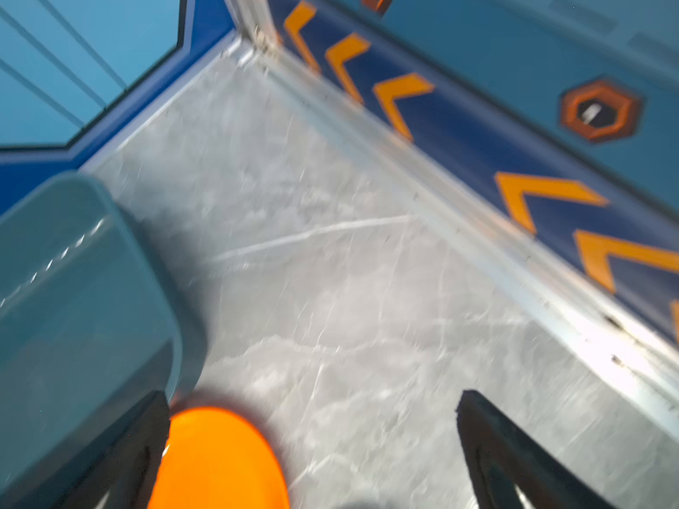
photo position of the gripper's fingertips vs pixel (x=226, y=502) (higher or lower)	higher
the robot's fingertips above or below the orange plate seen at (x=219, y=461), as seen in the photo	above
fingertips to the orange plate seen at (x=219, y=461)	23 centimeters
